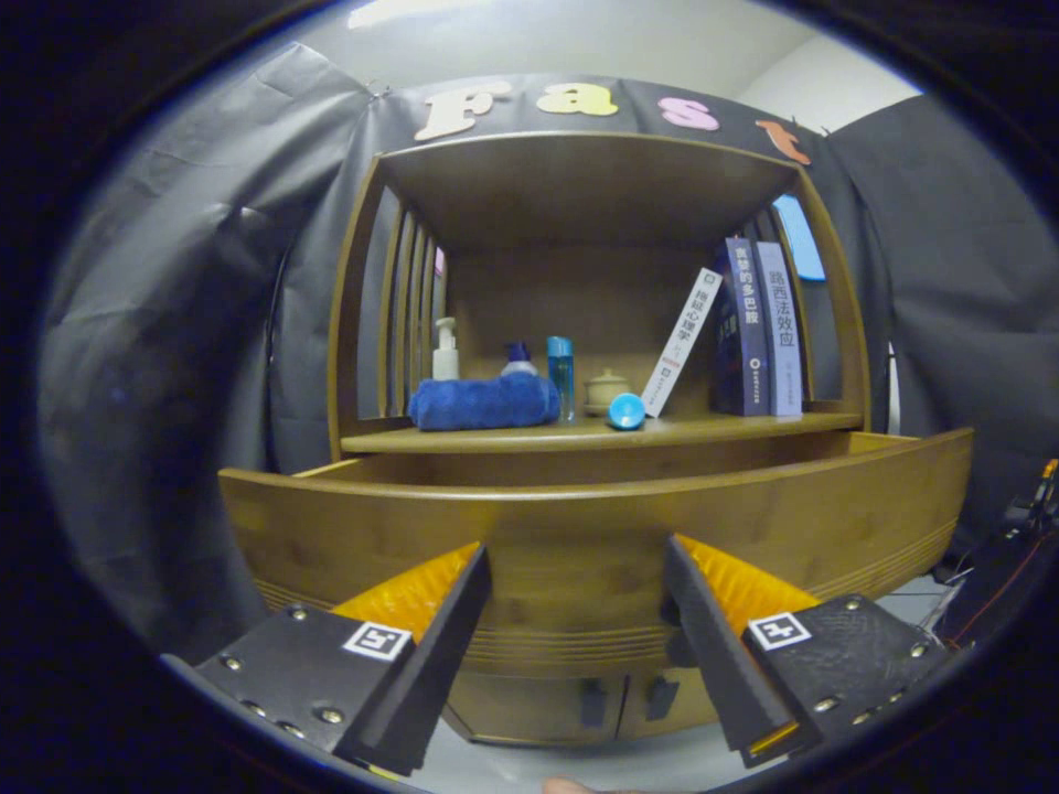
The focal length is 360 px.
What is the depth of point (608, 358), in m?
0.64
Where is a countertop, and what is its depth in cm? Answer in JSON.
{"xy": [742, 426], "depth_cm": 31.8}
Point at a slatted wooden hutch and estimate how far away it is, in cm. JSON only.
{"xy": [389, 310], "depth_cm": 38.8}
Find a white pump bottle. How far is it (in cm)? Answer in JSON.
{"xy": [445, 351], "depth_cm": 53.8}
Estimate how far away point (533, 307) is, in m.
0.63
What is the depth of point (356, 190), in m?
0.57
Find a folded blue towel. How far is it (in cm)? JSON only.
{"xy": [482, 403], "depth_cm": 38.7}
